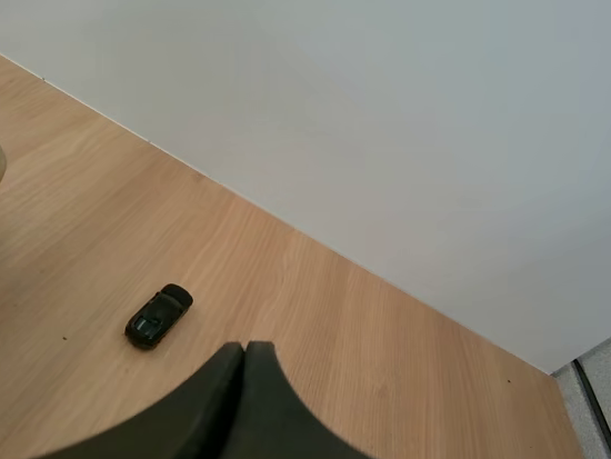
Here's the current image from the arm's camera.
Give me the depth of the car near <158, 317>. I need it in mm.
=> About 326mm.
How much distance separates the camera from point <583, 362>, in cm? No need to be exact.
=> The depth is 56cm.
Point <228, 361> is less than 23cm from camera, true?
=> Yes
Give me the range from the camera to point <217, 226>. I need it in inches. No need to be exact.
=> 18in or so.
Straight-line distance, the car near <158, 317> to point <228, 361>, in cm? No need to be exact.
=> 25cm or so.
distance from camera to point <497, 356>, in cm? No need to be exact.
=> That's 56cm.
